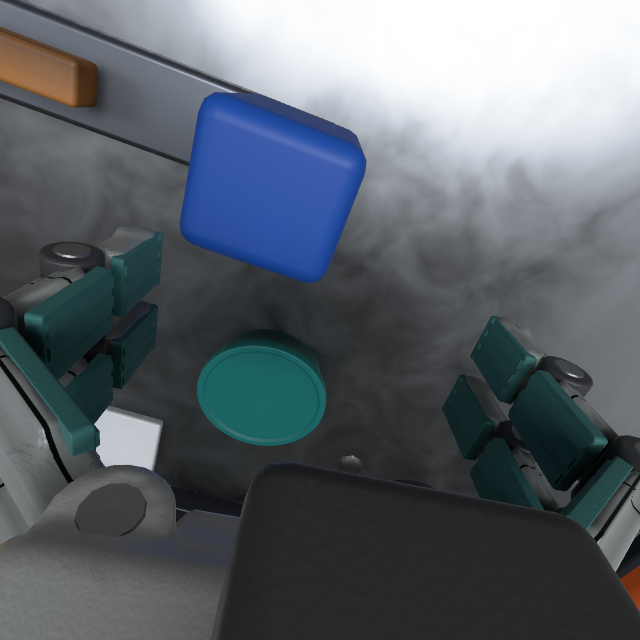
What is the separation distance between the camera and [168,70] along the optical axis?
0.677 feet

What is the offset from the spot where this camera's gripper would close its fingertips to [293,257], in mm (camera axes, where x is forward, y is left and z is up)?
(-3, 9, 28)

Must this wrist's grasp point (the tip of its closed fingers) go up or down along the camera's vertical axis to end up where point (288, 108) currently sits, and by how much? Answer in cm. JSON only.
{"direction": "up", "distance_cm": 9.3}

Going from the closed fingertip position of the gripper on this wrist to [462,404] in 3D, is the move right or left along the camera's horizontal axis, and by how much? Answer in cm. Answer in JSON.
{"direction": "right", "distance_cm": 5.6}

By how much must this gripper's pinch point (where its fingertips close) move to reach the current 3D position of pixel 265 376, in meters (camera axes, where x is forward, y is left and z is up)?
(0.154, 0.042, -0.040)

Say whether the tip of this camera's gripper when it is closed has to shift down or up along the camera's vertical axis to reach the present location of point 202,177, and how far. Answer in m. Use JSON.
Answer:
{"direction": "up", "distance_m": 0.053}

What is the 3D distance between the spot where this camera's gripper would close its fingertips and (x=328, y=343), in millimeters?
177

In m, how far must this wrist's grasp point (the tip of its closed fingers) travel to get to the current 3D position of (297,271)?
0.024

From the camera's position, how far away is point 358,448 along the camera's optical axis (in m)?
0.385

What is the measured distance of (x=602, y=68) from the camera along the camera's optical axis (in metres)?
0.224

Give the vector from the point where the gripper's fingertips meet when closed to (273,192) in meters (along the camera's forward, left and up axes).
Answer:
(-0.015, 0.016, 0.048)

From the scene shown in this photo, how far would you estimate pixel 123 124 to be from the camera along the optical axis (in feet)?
0.723

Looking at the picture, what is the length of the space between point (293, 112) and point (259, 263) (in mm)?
62

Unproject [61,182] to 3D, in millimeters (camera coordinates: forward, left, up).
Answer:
(271, 179, 95)

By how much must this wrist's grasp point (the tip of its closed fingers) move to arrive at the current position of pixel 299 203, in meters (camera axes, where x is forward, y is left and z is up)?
(-0.013, 0.007, 0.045)

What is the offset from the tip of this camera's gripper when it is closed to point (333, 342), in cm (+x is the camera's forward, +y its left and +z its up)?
(17.5, -1.2, -1.5)

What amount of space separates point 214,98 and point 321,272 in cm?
6.8

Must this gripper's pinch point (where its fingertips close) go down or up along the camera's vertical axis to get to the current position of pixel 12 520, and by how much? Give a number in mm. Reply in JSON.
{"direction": "down", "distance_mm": 34}

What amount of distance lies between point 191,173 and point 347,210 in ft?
0.183

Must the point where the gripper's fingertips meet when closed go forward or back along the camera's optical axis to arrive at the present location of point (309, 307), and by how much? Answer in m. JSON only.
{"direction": "forward", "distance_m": 0.160}
